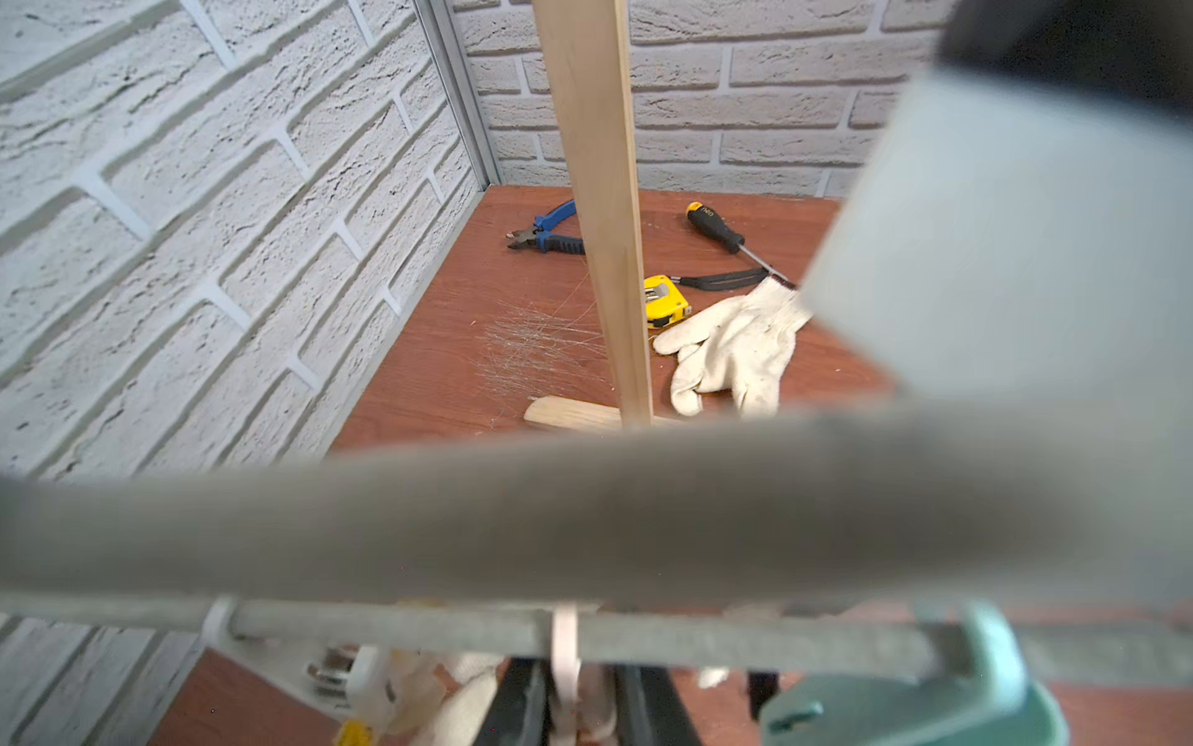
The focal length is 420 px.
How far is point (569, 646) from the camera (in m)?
0.073
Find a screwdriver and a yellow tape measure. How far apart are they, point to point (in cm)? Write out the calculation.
Screwdriver: pixel (716, 229), depth ≈ 50.6 cm
Yellow tape measure: pixel (665, 300), depth ≈ 45.3 cm
Offset in the image plane ≈ 11.6 cm
Depth offset = 50.6 - 45.3 = 5.3 cm
Total distance = sqrt(offset in the image plane^2 + depth offset^2) = sqrt(11.6^2 + 5.3^2) = 12.8 cm
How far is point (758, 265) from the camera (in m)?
0.485
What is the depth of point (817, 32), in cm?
45.1
